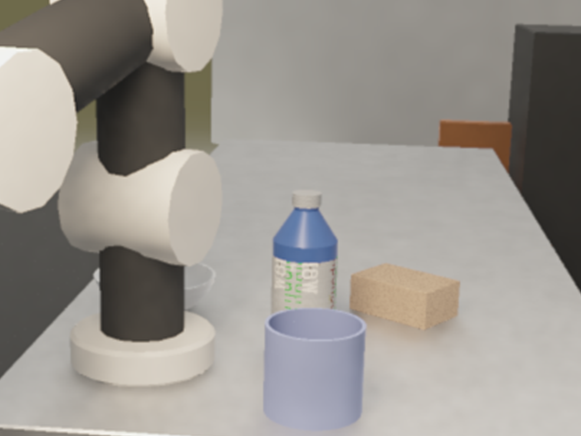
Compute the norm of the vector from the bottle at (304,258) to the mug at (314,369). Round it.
0.19 metres.
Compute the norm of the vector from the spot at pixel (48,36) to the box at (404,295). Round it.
0.55 metres.
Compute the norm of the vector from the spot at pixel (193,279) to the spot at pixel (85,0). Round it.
0.48 metres.
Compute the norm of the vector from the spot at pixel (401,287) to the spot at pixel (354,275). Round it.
0.07 metres.
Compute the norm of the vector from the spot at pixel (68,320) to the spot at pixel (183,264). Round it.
0.25 metres.
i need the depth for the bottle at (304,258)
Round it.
1.07 metres.
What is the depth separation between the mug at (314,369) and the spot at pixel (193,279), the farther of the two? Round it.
0.36 metres.
